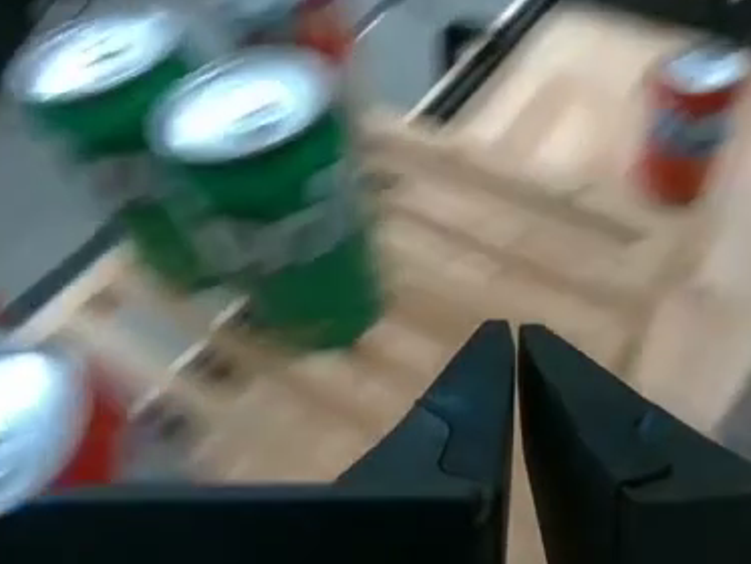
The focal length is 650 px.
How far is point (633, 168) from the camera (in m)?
0.590
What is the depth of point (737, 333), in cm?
47.9
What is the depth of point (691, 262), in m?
0.521
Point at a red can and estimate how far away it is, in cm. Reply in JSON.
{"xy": [697, 79], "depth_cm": 47.8}
